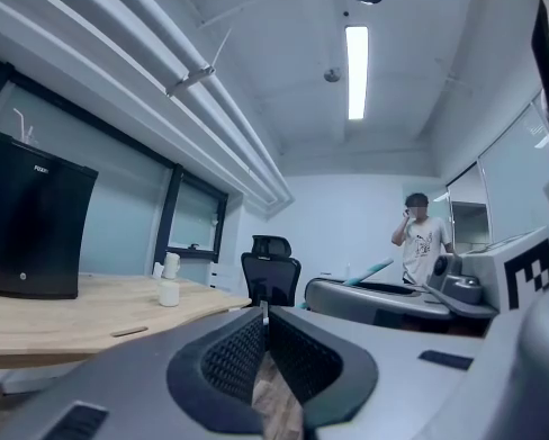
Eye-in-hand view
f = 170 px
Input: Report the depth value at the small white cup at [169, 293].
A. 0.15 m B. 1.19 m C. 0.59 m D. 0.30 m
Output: C
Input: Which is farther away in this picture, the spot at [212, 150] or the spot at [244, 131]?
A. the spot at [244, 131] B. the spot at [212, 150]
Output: B
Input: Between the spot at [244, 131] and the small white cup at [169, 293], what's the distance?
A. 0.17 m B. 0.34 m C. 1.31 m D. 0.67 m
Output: C
